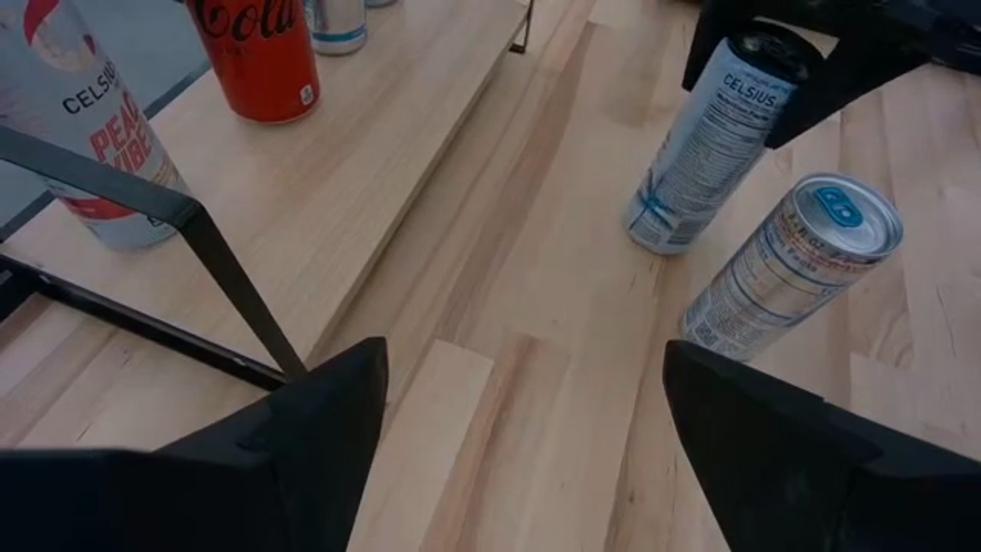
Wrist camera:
1. Sweeping across the picture rightward, which of the red can at (250, 29) or the white-and-red can at (69, 106) gets touched first?
The white-and-red can
2. If this photo were rotated 90 degrees counterclockwise, would the red can at (250, 29) be below or above the white-and-red can at (69, 106)?
Above
